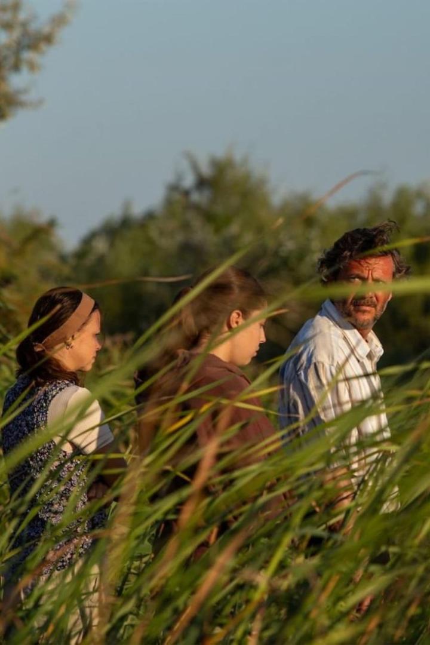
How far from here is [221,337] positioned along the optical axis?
24.1 feet

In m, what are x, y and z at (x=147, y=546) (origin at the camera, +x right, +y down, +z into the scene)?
(-0.17, 0.56, 7.01)

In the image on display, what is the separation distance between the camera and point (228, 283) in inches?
282

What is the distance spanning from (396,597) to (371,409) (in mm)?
354

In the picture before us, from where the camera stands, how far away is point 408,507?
5516 mm

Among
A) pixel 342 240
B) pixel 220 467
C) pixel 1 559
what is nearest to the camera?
pixel 220 467

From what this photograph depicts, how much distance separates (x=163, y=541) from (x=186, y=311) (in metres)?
1.24

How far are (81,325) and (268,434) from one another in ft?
3.55

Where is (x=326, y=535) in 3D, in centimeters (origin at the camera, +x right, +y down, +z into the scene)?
(20, 38, 503)

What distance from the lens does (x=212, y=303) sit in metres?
7.22

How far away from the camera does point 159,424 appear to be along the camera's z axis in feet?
20.2

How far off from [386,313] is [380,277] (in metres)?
69.6

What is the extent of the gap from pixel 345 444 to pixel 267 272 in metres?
62.6

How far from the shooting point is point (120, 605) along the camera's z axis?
5.19m

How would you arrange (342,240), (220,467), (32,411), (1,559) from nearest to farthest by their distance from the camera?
(220,467) < (1,559) < (32,411) < (342,240)

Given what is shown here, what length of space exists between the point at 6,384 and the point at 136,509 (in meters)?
8.64

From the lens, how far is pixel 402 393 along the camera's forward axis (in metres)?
5.45

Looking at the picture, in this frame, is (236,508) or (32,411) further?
(32,411)

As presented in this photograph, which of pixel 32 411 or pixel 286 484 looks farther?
pixel 32 411

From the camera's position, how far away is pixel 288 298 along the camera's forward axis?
4.76m

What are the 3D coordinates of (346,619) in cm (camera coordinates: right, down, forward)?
(24, 54, 509)

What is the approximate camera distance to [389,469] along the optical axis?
5.68m
